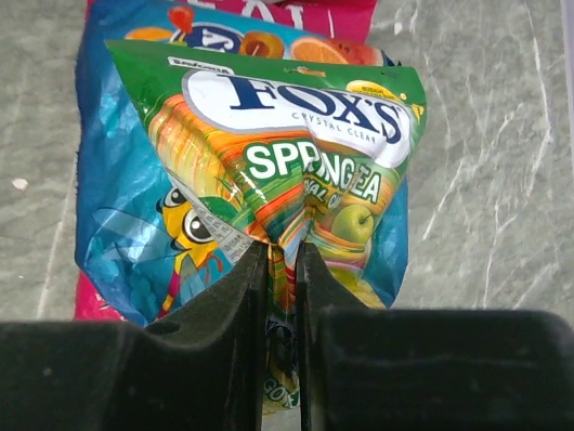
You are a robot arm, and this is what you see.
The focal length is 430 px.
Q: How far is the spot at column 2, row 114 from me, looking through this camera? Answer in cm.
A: 26.0 cm.
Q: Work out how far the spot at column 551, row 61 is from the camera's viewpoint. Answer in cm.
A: 40.2 cm.
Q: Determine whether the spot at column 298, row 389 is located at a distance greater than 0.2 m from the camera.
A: No.
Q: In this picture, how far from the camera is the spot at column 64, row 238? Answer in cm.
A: 27.5 cm.
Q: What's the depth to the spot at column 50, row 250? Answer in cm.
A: 27.3 cm.
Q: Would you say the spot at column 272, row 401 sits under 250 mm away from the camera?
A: Yes.
